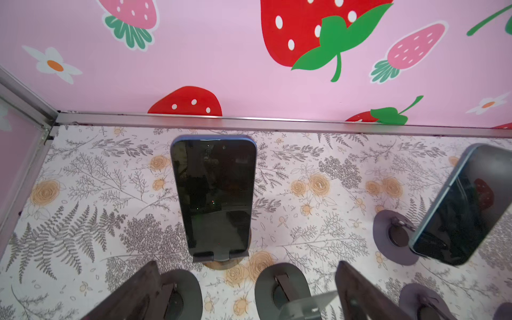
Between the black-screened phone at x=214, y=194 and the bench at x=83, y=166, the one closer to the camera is the black-screened phone.
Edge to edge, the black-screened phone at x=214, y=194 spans 0.071 meters.
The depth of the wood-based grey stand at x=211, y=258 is 0.221 meters.
